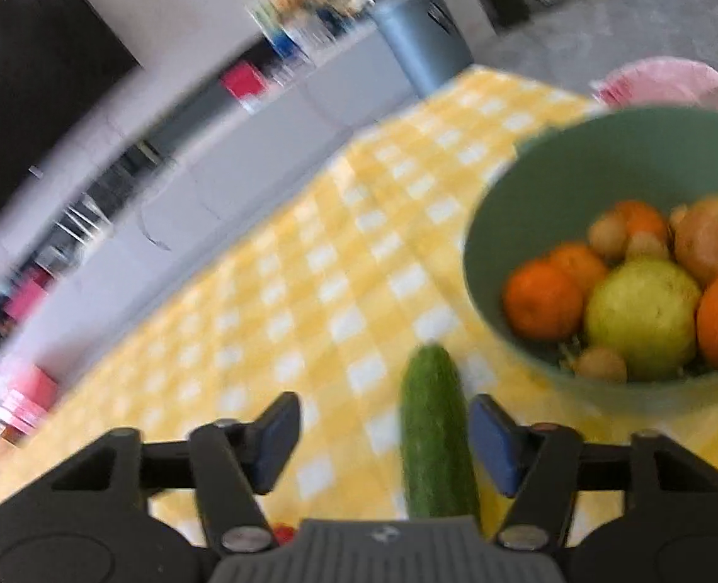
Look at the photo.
point 613,18 vs point 685,82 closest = Point 685,82
point 418,58 vs point 279,65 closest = Point 418,58
point 364,46 vs point 231,471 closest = Point 231,471
depth at point 414,4 = 1.28 m
point 414,4–point 279,65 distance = 0.64 m
d(point 418,58, point 231,471) = 1.57 m
